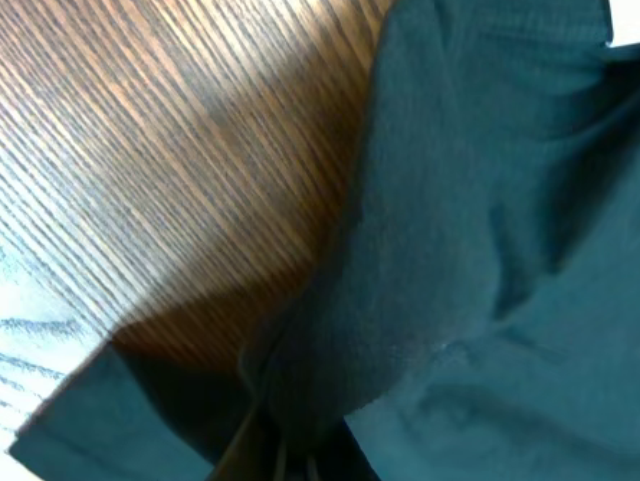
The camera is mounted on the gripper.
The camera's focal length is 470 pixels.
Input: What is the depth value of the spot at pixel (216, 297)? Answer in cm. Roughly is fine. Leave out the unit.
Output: 18
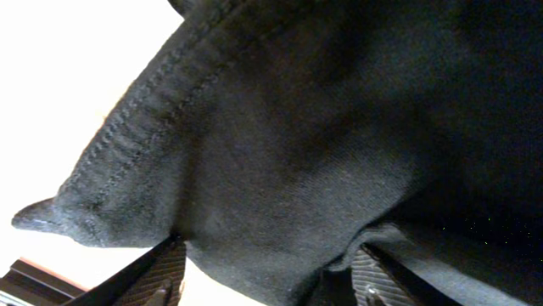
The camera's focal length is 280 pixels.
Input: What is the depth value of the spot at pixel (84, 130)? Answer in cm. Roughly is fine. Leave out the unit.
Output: 10
